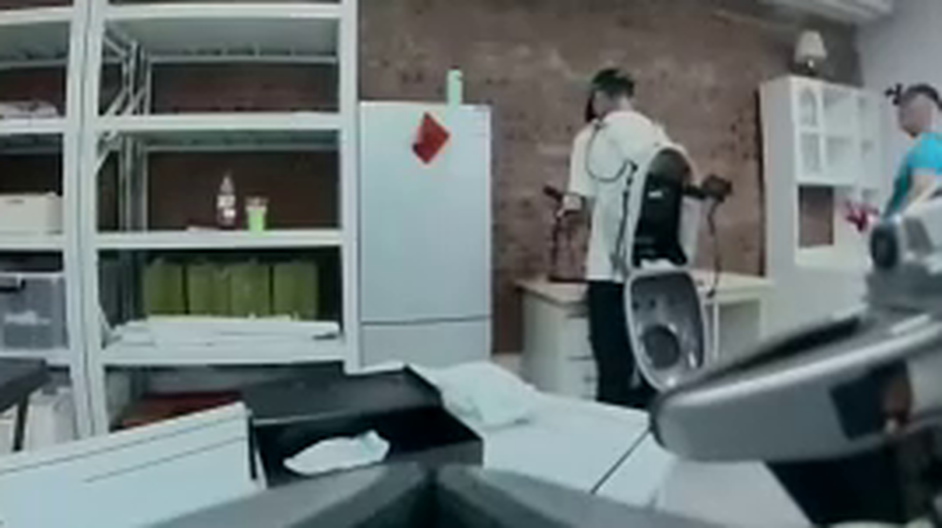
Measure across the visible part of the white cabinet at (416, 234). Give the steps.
True size ≈ 53.1 cm
Edges: (358, 234), (492, 234)
Size in pixels = 492 - 358 = 134 px
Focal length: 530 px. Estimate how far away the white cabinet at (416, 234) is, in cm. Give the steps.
Depth = focal length × true size / size in pixels = 530 × 53.1 / 134 = 210.0 cm
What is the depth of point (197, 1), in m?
2.50
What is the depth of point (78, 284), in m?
1.74
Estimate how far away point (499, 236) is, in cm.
277.3
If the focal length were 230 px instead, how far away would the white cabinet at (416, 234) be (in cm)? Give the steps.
Depth = focal length × true size / size in pixels = 230 × 53.1 / 134 = 91.1 cm
